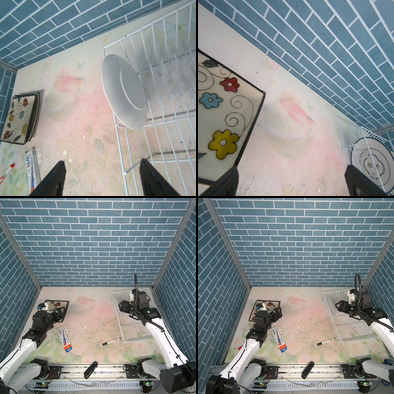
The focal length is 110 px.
Q: how far till the fingertips are even with the round plate at pixel x=124, y=91
Write numbers in words.
A: six inches
Q: Is the round plate at pixel x=124, y=91 to the gripper's left or to its right?
A: right
